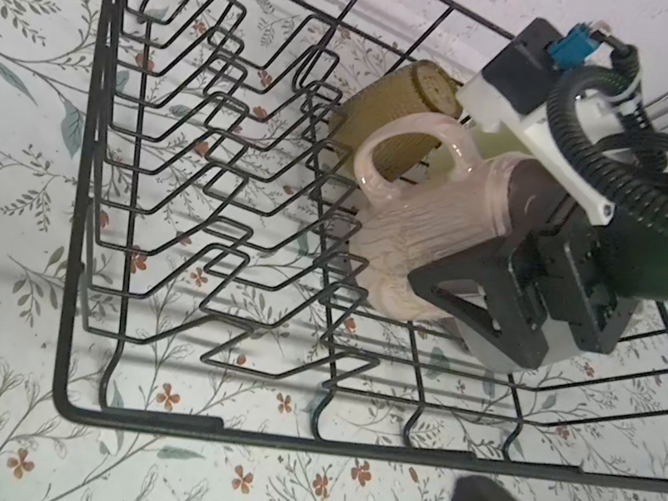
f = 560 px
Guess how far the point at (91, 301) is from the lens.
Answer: 11.9 inches
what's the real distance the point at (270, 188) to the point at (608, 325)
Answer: 8.9 inches
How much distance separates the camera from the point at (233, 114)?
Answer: 17.0 inches
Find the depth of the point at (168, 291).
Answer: 13.4 inches
